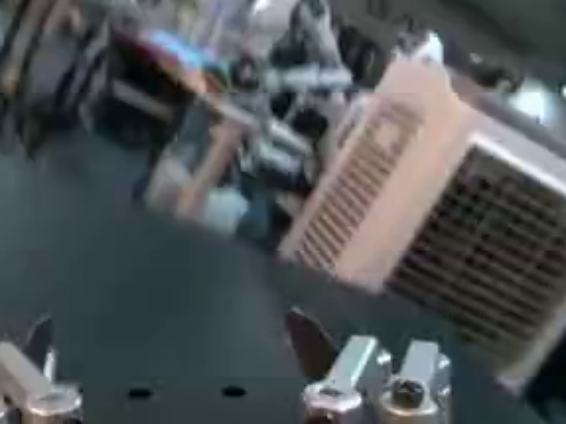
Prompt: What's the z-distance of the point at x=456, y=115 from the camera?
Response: 151.9 centimeters

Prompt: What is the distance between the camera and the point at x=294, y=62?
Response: 328.7 centimeters

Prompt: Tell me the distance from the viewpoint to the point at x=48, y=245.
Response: 48.8 centimeters

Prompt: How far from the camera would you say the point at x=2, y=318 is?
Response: 37.6 centimeters

